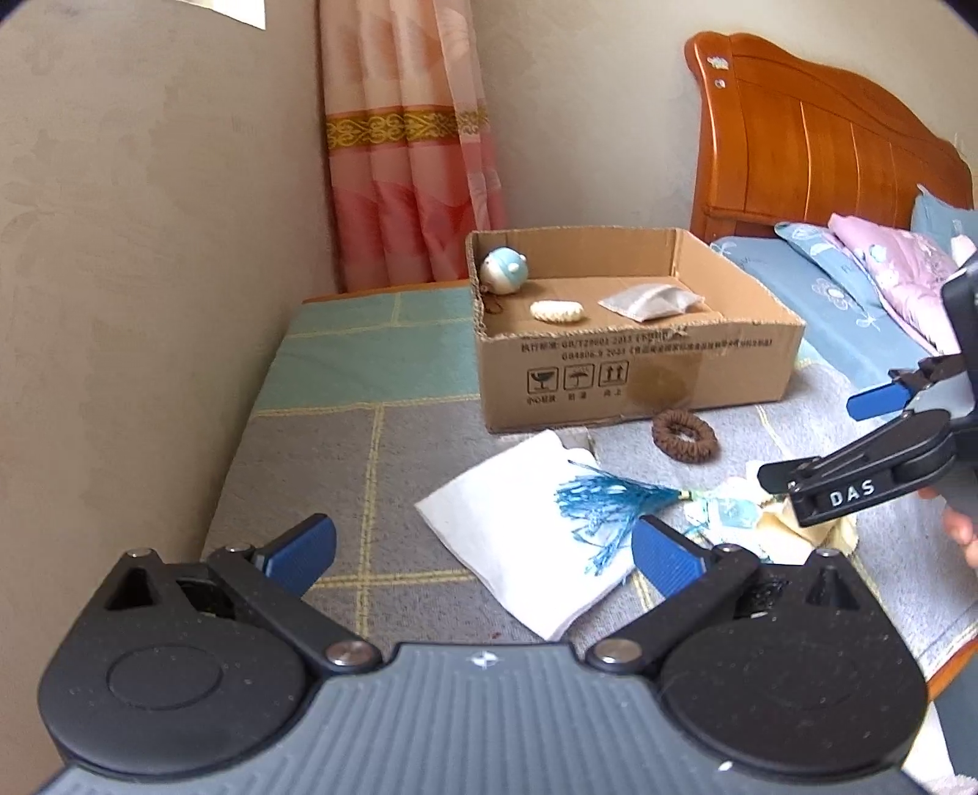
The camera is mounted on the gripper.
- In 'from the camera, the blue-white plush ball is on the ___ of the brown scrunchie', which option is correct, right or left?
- left
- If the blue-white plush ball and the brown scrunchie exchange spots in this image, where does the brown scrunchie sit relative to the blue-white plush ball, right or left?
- left
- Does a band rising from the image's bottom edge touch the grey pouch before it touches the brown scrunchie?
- no
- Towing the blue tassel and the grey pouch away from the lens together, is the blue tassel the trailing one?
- yes
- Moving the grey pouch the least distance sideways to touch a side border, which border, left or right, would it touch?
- right
